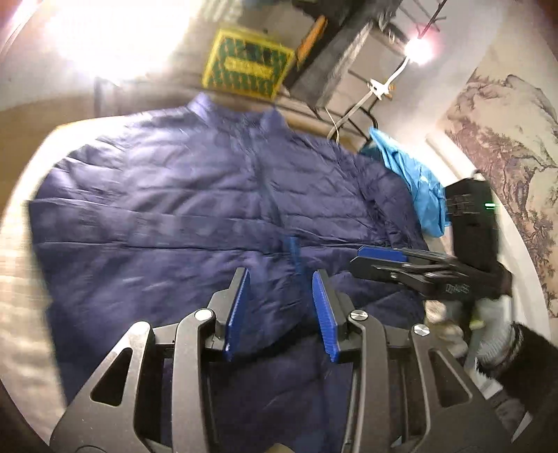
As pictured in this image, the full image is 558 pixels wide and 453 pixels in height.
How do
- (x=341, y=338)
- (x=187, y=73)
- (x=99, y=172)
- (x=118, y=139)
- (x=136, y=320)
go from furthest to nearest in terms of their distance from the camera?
(x=187, y=73) > (x=118, y=139) > (x=99, y=172) > (x=136, y=320) > (x=341, y=338)

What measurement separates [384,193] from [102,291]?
0.47 m

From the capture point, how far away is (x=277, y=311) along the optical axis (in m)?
0.21

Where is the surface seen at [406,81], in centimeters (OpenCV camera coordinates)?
(99.0, -109.7, 119.7)

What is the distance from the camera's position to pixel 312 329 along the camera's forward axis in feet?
0.67

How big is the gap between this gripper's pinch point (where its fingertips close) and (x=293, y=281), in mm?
118

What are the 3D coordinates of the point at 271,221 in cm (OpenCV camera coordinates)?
(-1.0, -0.1, 28.1)

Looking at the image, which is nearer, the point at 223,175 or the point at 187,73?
the point at 223,175

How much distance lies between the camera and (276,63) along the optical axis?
0.74 m

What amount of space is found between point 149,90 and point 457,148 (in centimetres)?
171.3

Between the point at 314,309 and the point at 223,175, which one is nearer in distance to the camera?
the point at 314,309

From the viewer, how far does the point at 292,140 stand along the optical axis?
1.516ft

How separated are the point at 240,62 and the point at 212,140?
24.04 inches

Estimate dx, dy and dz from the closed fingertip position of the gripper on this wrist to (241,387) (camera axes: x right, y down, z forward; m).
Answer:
(-0.033, 0.109, 0.015)

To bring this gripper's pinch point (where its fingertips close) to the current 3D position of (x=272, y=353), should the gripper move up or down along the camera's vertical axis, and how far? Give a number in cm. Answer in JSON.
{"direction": "down", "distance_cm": 8.7}

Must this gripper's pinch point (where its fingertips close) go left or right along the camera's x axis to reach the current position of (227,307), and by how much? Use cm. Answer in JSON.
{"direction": "left", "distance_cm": 2.1}

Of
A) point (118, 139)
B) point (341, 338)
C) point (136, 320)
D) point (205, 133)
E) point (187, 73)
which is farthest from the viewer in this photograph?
point (187, 73)

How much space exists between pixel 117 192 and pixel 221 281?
0.18 metres

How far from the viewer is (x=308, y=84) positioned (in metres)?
0.74

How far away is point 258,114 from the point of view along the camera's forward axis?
46.6 cm

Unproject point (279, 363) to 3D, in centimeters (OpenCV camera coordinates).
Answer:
(0.1, 13.0, 16.9)

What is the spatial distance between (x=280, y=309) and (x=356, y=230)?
0.20 metres

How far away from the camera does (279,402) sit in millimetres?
142

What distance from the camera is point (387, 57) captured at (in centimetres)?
111.2

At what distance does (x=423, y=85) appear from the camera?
106.3 centimetres

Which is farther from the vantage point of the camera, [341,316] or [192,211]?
[192,211]

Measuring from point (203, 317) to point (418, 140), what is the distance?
161.7 centimetres
